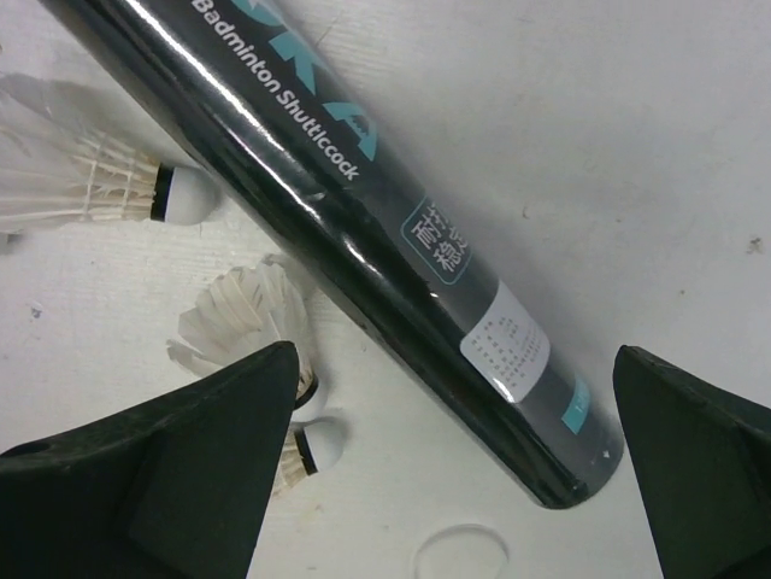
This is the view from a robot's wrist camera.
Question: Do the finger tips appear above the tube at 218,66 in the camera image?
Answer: No.

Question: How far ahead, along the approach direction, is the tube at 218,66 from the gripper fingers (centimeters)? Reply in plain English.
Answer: Close to 9cm.

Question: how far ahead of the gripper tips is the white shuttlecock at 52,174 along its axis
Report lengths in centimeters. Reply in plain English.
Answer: 8cm along the approach axis.

